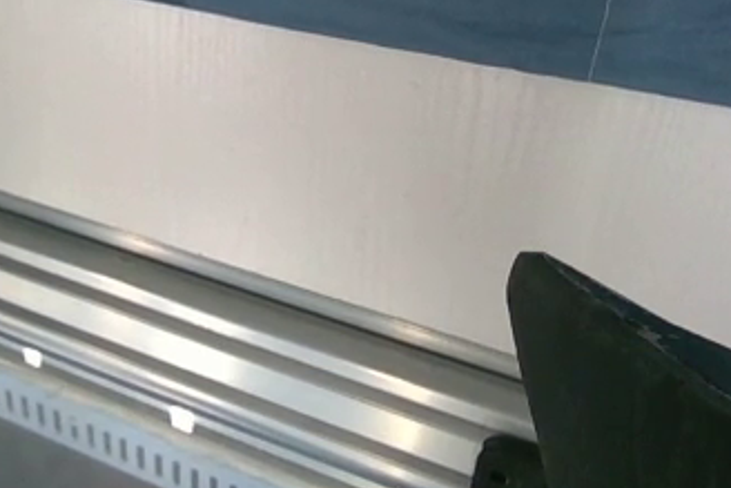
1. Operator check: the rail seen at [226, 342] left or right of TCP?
left
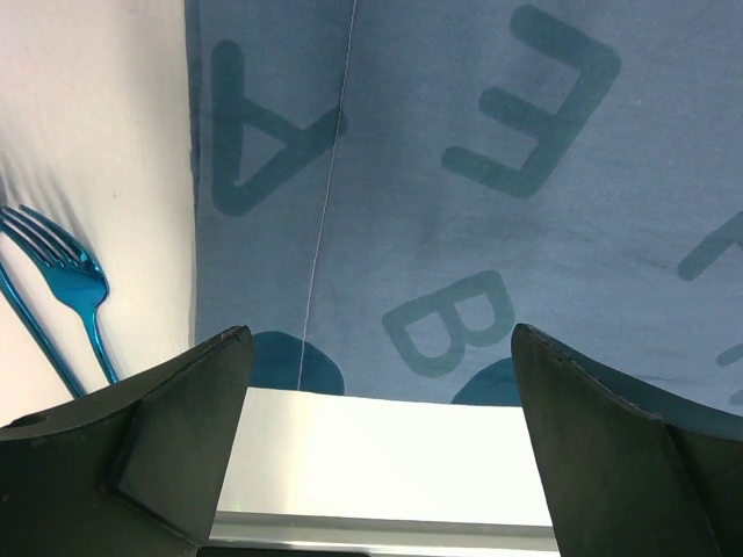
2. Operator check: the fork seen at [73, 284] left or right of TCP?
left
